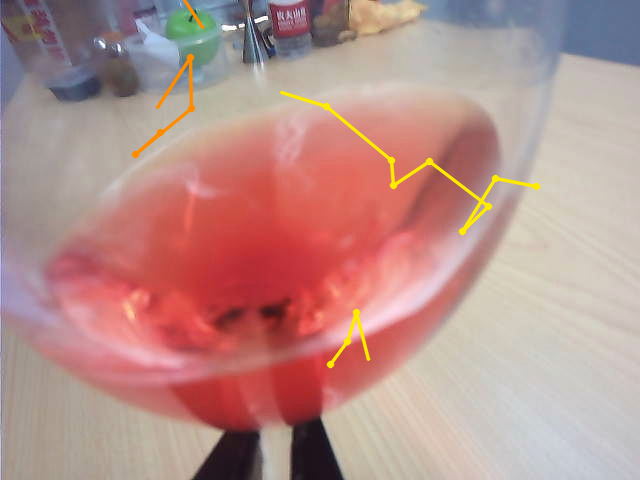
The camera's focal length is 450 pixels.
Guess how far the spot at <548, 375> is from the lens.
21.8 centimeters
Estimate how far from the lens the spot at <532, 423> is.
19.9 centimeters
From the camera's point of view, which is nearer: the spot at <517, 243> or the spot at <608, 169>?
the spot at <517, 243>
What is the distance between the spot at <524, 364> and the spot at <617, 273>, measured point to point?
9.4 centimeters
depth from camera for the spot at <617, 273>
26.7 centimeters
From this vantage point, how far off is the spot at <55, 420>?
23.7 centimeters
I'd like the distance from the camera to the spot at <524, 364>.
22.5 centimeters
